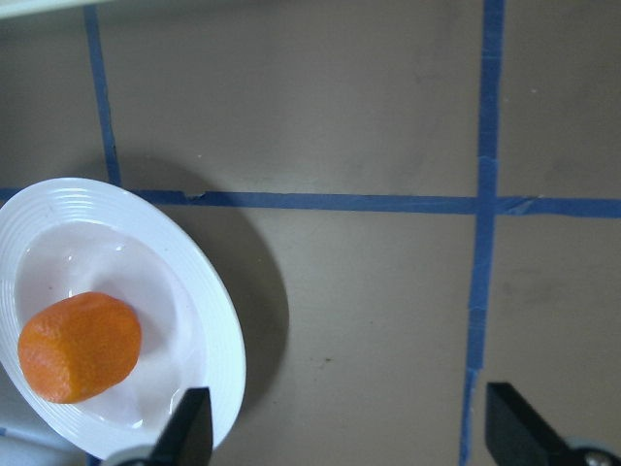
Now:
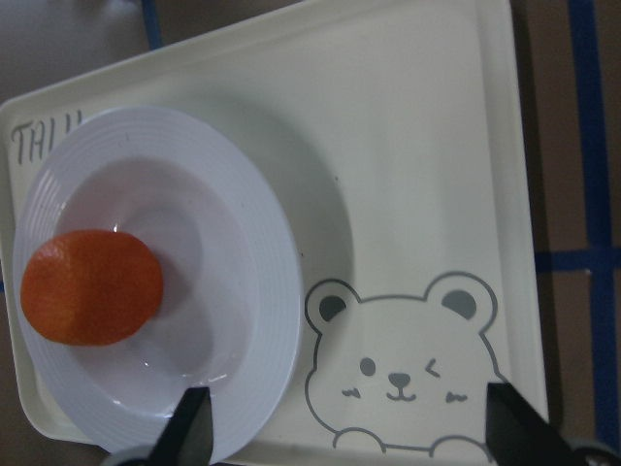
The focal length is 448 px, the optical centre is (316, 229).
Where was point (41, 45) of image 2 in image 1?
out of view
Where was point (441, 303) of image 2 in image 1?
out of view
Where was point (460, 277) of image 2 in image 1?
out of view
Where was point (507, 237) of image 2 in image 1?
out of view
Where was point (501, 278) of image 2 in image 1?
out of view
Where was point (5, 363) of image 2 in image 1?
out of view
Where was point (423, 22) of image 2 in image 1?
out of view
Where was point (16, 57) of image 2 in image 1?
out of view
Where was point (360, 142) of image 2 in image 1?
out of view
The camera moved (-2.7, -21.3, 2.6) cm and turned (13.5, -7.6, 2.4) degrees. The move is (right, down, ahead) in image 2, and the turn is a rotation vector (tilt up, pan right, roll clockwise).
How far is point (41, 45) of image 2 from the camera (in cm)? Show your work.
Same point in image 1: out of view, so can't triangulate
Depth by eye: about 33.8 cm
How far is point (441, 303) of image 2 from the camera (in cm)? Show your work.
Same point in image 1: out of view, so can't triangulate
Depth by eye: about 22.7 cm
